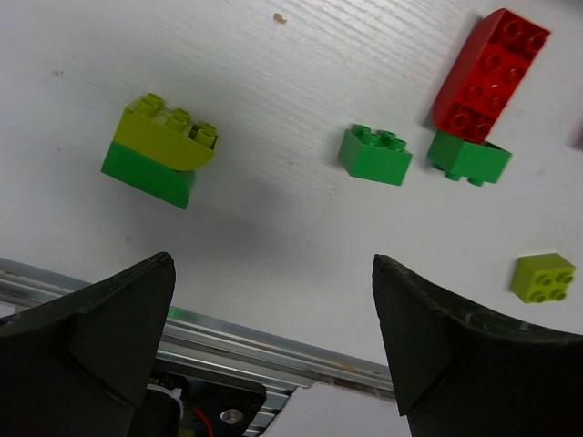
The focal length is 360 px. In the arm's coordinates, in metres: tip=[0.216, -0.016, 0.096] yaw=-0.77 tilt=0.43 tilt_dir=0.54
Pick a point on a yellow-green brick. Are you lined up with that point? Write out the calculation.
Yellow-green brick: at (543, 277)
Where the gripper would land: (261, 185)
Gap right in the picture ≈ 0.203 m
Gap up in the picture ≈ -0.072 m
Picture right, in the arm's axes = (cos(yaw), sin(yaw)) = (cos(-0.77), sin(-0.77)) = (0.718, -0.696)
Picture up, in the arm's axes = (-sin(yaw), cos(yaw)) = (0.696, 0.718)
Move = gap right × picture right + gap up × picture up = 0.203 × (0.718, -0.696) + (-0.072) × (0.696, 0.718) = (0.096, -0.193) m
Goal = tip + move = (0.216, -0.016) + (0.096, -0.193) = (0.312, -0.209) m
Distance to move = √(0.096² + (-0.193)²) = 0.216 m
Lined up (within 0.02 m)? 0.216 ≥ 0.02, so no
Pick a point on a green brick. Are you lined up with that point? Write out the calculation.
Green brick: at (371, 155)
Where the gripper would land: (261, 185)
Gap right in the picture ≈ 0.058 m
Gap up in the picture ≈ 0.027 m
Picture right, in the arm's axes = (cos(yaw), sin(yaw)) = (cos(-0.77), sin(-0.77)) = (0.718, -0.696)
Picture up, in the arm's axes = (-sin(yaw), cos(yaw)) = (0.696, 0.718)
Move = gap right × picture right + gap up × picture up = 0.058 × (0.718, -0.696) + 0.027 × (0.696, 0.718) = (0.060, -0.021) m
Goal = tip + move = (0.216, -0.016) + (0.060, -0.021) = (0.276, -0.037) m
Distance to move = √(0.060² + (-0.021)²) = 0.064 m
Lined up (within 0.02 m)? 0.064 ≥ 0.02, so no
